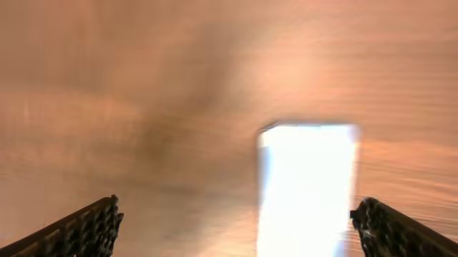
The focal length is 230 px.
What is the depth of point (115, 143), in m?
0.210
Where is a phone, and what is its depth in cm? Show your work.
Pixel: (308, 152)
Edge pixels: (260, 189), (354, 190)
Apparent size = sqrt((354 - 260)**2 + (190 - 189)**2) = 94 px
Physical size ~ 8.6 cm
Distance from the camera = focal length * physical size / apparent size = 230 * 8.6 / 94 = 21.0 cm
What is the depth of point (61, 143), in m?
0.211
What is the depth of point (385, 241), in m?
0.078
